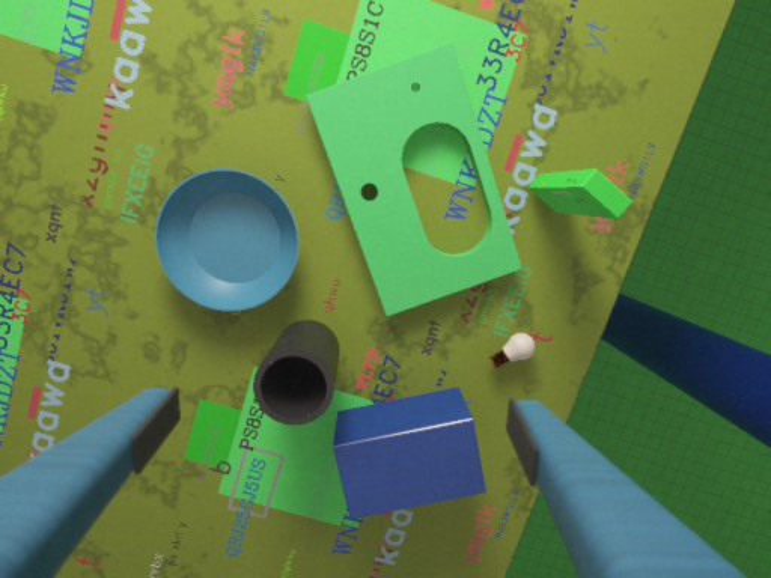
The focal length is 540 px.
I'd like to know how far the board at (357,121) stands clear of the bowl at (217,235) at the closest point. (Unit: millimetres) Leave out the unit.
37
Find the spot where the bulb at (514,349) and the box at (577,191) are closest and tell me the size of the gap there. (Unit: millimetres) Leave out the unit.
93
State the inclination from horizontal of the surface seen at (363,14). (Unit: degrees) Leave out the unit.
0
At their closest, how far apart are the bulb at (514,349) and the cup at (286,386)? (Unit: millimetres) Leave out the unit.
113
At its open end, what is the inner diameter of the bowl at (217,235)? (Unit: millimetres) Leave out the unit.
96
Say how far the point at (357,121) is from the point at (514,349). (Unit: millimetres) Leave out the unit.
199
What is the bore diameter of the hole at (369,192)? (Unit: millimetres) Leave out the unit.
13
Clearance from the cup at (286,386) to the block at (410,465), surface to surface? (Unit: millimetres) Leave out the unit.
29
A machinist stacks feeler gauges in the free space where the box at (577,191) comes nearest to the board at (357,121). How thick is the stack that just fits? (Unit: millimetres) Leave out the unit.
24
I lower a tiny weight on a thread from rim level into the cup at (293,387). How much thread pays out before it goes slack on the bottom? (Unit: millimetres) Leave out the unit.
75
